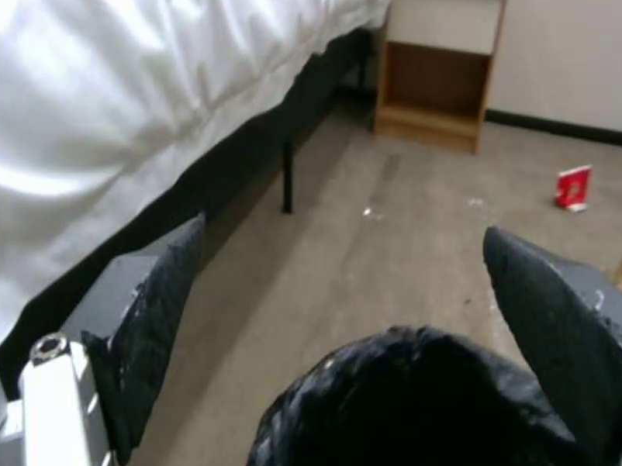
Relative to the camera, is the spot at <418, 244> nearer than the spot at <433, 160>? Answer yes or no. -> Yes
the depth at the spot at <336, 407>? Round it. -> About 29 cm
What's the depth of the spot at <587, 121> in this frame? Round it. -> About 159 cm
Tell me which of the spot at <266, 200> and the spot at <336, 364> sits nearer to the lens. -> The spot at <336, 364>
